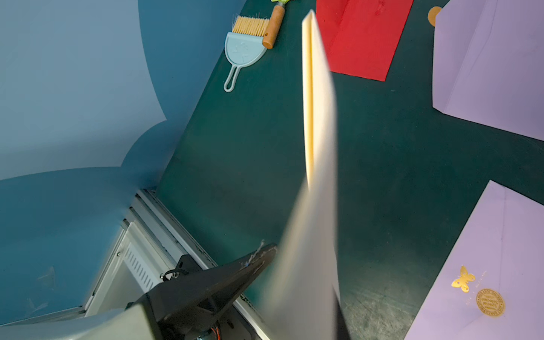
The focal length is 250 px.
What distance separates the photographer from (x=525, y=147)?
252mm

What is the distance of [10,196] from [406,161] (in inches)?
25.05

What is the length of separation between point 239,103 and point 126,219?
373 mm

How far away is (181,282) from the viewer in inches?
6.65

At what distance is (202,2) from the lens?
0.529 m

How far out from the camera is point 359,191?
35.6 centimetres

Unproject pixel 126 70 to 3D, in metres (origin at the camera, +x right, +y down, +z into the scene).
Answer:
(-0.269, -0.176, 0.509)

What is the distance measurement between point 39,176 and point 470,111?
69.1cm

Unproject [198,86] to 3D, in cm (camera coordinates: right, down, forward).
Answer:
(-16.5, -18.2, 60.7)

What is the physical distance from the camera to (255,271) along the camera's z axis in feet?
0.639

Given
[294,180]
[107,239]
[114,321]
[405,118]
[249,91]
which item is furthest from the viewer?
[107,239]

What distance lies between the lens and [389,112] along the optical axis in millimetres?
347

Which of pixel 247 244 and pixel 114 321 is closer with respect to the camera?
pixel 114 321

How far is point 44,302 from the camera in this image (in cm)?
61.5

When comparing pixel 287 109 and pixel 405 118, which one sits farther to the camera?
pixel 287 109

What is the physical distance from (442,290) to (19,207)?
2.200 ft

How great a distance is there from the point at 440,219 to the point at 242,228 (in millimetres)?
311

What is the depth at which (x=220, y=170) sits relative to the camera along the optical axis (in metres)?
0.518

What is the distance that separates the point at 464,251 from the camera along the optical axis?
0.275 m

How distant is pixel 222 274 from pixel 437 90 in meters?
0.329

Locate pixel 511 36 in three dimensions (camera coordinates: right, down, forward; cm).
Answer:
(30.4, -15.7, 27.2)

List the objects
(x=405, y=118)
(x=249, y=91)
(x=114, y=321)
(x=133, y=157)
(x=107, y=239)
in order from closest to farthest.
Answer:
(x=114, y=321) → (x=405, y=118) → (x=249, y=91) → (x=133, y=157) → (x=107, y=239)

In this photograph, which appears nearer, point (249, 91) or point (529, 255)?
point (529, 255)
